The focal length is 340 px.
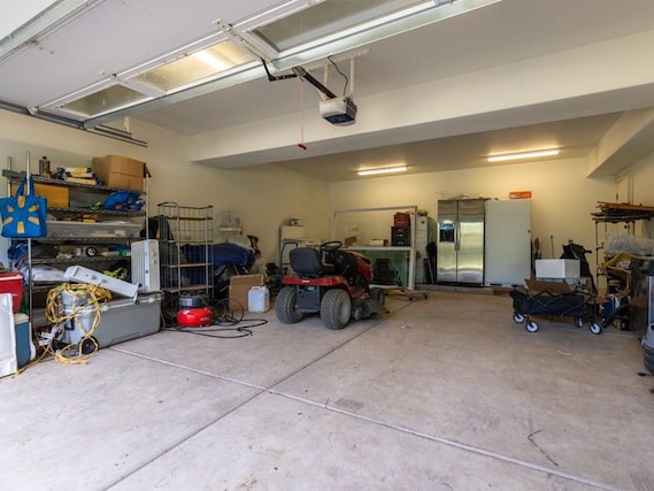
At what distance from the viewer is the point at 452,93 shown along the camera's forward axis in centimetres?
352

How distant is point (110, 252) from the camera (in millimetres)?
4288

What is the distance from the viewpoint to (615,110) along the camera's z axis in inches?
131

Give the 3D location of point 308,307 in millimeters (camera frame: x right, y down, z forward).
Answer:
(-223, 767, 4168)

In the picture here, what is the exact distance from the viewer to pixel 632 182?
5.45 m

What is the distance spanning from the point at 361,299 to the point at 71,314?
3.08 meters

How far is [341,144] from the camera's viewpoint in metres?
4.61

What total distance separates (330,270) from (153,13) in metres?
3.05

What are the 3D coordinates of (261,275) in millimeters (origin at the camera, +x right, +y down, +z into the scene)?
(-1055, 483, 5475)

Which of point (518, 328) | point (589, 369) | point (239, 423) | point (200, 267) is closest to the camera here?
point (239, 423)

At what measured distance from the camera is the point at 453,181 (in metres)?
8.03

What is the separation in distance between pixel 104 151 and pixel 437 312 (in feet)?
16.8

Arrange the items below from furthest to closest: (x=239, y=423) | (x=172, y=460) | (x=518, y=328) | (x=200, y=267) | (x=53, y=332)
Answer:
1. (x=200, y=267)
2. (x=518, y=328)
3. (x=53, y=332)
4. (x=239, y=423)
5. (x=172, y=460)

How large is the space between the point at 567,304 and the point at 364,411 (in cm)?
293

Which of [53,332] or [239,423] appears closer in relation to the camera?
[239,423]

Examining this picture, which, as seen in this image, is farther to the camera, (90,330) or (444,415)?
(90,330)

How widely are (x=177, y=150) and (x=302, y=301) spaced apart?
3283mm

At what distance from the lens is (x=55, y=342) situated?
3221 millimetres

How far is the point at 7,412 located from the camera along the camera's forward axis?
7.03ft

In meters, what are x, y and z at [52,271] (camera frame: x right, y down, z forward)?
(-2.87, 0.28, 3.60)

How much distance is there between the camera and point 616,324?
387 centimetres

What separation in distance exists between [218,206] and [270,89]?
2.92m

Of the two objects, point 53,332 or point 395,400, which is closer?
point 395,400
